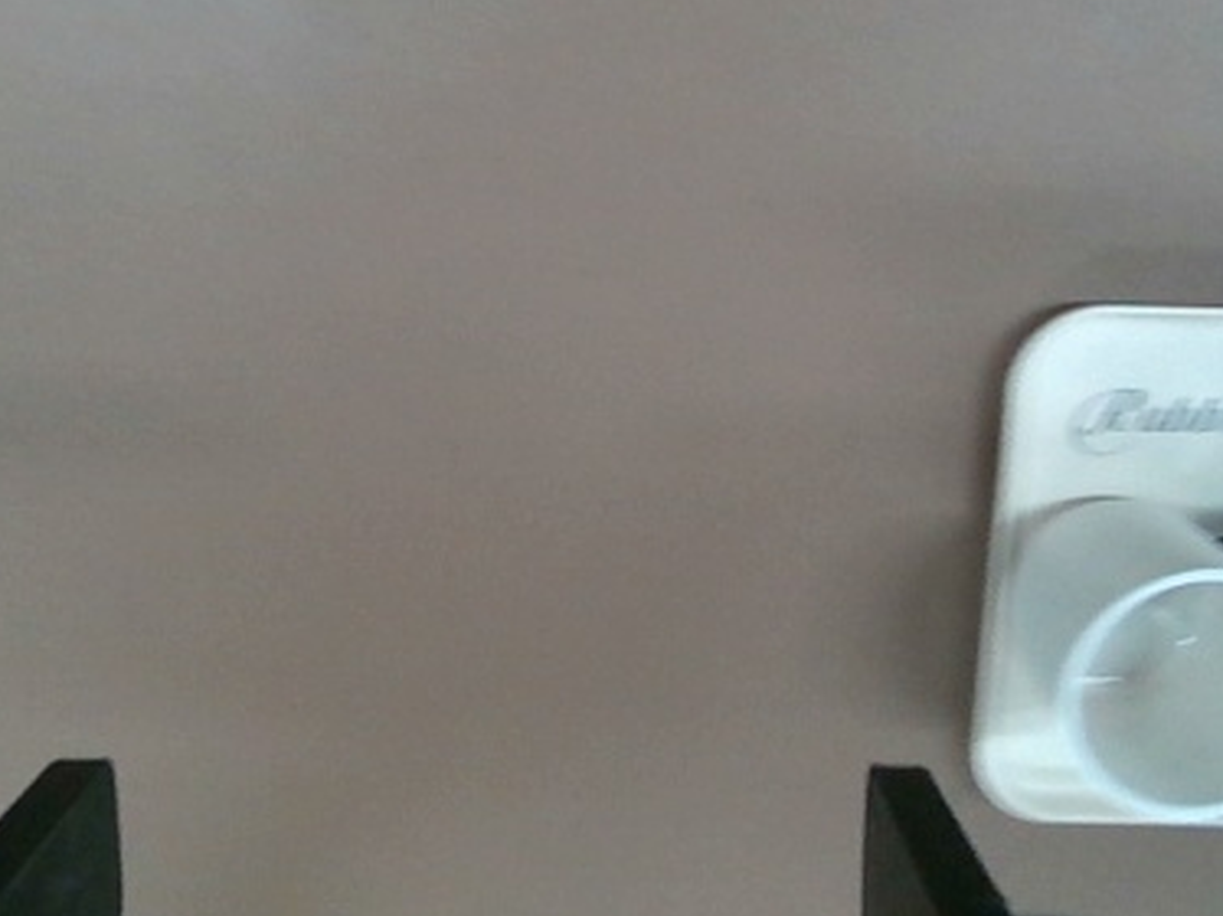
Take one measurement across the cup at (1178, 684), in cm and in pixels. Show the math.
Actual size ~ 10.5 cm
Edges: (1161, 819), (1199, 527)
Size in the image = sqrt((1199 - 1161)**2 + (819 - 527)**2) = 294 px
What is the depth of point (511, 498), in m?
0.516
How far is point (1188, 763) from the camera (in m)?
0.472
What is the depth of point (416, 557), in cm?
52.3
